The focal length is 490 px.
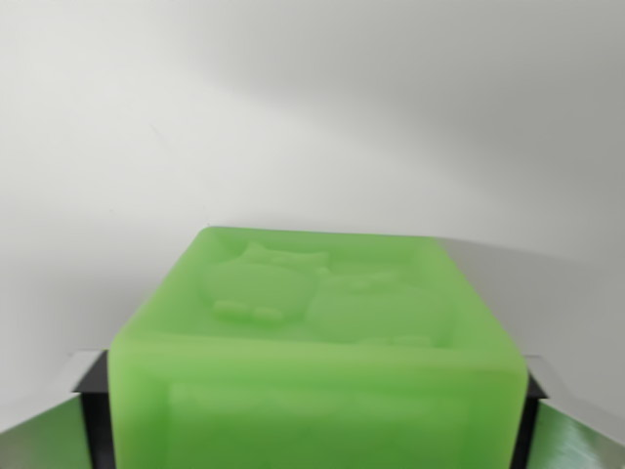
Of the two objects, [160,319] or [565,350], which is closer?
[160,319]

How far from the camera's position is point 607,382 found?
0.391ft

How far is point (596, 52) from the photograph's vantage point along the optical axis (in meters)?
0.098

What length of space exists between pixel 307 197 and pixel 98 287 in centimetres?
5.2

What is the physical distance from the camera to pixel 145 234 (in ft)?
0.358

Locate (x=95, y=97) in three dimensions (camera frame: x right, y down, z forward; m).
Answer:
(-0.046, -0.028, 0.101)

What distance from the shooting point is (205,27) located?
0.097 meters

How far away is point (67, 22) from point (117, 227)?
0.136 ft

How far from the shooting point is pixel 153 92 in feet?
0.329

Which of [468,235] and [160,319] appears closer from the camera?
[160,319]

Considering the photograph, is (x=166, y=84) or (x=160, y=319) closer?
(x=160, y=319)

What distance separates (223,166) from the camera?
105 millimetres

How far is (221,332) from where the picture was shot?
80mm

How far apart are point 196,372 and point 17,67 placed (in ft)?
0.240

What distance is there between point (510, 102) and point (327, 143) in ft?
0.124

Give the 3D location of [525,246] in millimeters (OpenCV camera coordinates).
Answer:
(45, 2, 110)

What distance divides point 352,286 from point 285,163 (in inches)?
1.19

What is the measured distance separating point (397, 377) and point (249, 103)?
61 mm

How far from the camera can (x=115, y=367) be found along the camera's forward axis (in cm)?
7.2

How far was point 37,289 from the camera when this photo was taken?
0.113m

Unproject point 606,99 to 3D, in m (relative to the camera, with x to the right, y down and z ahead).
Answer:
(0.058, -0.028, 0.101)
